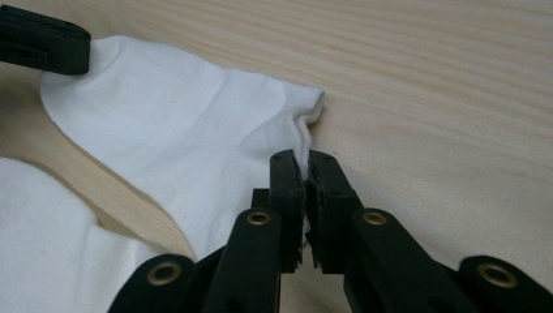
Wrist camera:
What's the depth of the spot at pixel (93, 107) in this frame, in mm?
163mm, roughly.
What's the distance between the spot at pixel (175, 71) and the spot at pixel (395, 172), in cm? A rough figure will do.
The distance is about 13cm.
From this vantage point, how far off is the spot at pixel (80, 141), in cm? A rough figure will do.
The spot at pixel (80, 141) sits about 16cm away.
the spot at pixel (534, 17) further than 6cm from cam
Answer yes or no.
yes
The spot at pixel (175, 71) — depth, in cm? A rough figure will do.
Approximately 16cm.
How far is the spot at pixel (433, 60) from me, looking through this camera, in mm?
139mm from the camera.
